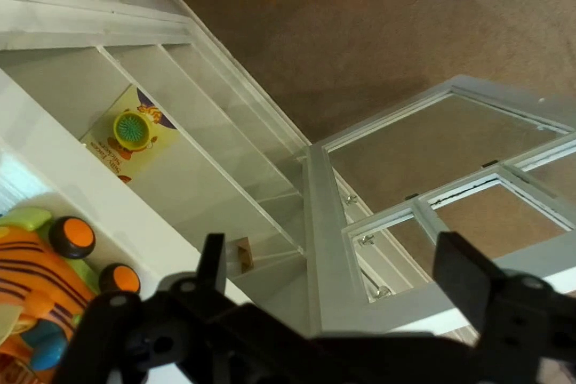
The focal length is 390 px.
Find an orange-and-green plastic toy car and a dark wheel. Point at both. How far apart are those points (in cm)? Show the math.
Orange-and-green plastic toy car: at (20, 284), depth: about 21.5 cm
Dark wheel: at (70, 232), depth: about 23.9 cm
Gap in the image plane: about 3.0 cm
Depth gap = 23.9 - 21.5 = 2.4 cm
Total distance = sqrt(gap in the image plane^2 + depth gap^2) = sqrt(3.0^2 + 2.4^2) = 3.8 cm
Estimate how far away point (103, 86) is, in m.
0.560
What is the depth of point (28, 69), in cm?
55.5
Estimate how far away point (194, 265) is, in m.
0.310
